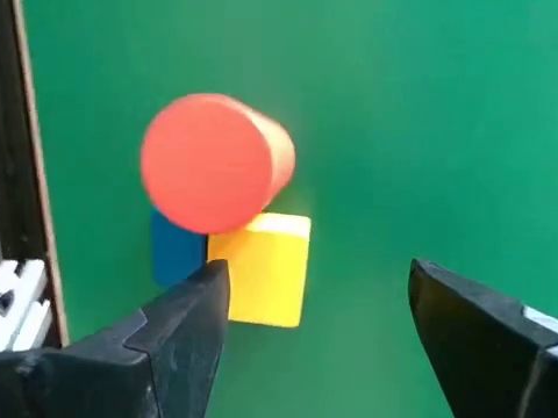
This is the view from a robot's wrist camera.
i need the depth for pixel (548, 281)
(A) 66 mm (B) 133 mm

B

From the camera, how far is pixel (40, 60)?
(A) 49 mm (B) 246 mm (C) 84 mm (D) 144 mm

D

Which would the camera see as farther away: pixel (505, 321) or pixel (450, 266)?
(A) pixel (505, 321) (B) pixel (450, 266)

B

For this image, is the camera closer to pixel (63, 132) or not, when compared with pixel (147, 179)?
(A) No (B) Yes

A

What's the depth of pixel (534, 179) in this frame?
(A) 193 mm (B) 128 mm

B

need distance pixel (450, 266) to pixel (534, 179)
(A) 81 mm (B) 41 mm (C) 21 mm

B

